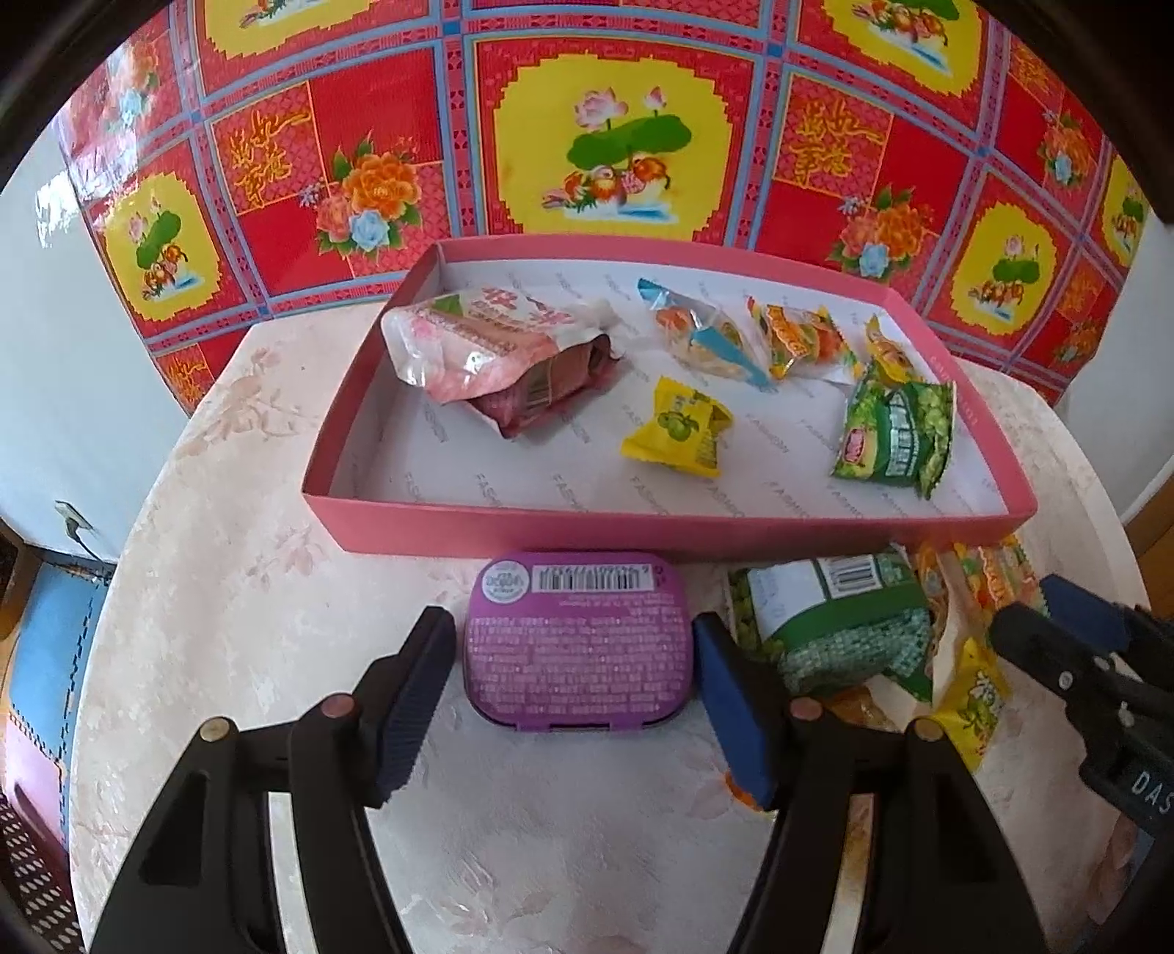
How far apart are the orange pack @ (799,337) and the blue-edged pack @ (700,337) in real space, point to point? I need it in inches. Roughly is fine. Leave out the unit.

2

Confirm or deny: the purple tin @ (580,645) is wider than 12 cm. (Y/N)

N

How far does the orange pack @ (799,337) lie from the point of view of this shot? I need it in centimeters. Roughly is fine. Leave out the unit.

18

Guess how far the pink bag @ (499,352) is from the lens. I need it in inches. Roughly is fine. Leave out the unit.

5

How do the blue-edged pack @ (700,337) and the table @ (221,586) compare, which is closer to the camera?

table

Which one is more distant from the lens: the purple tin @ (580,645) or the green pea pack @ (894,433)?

green pea pack

